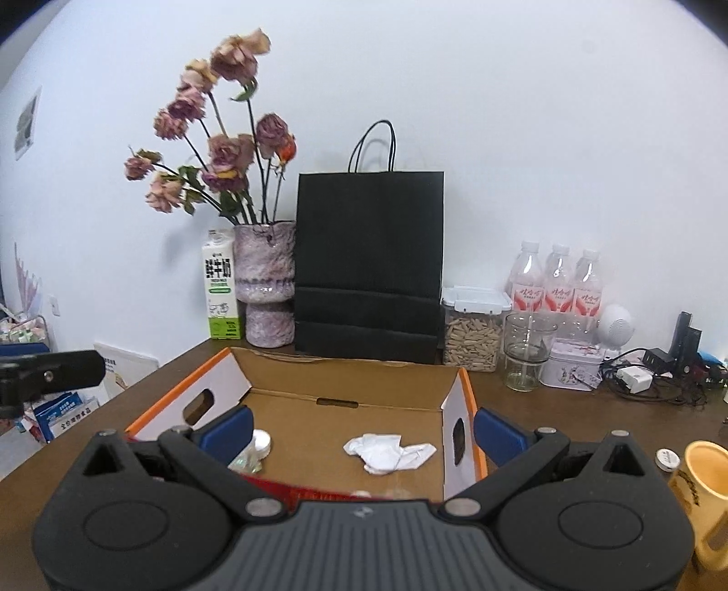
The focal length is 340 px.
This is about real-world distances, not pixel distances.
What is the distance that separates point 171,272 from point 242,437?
867 mm

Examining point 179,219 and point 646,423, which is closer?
point 646,423

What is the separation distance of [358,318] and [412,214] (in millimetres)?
198

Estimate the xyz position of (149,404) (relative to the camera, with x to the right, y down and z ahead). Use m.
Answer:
(-0.334, 0.117, 0.436)

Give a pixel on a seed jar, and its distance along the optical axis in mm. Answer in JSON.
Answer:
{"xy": [473, 328], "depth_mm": 538}

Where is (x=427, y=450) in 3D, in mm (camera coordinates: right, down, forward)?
(69, 134, 352)

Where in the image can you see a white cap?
(261,440)

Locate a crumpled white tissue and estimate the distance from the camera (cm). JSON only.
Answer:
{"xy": [387, 455], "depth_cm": 33.7}

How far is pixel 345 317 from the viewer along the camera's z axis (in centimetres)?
58.8

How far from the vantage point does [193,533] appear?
44mm

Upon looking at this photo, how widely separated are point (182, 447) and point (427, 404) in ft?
1.323

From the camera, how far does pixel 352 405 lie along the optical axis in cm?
46.2

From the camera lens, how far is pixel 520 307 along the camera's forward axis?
54.3 cm

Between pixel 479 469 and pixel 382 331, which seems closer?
pixel 479 469

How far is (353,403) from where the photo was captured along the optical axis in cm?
46.9

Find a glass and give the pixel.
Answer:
(528, 350)

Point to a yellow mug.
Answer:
(701, 491)

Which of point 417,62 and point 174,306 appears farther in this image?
point 174,306

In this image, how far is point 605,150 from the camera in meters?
0.458

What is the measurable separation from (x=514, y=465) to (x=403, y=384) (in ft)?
1.238

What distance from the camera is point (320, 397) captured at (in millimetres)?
473

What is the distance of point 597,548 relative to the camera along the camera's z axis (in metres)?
0.037
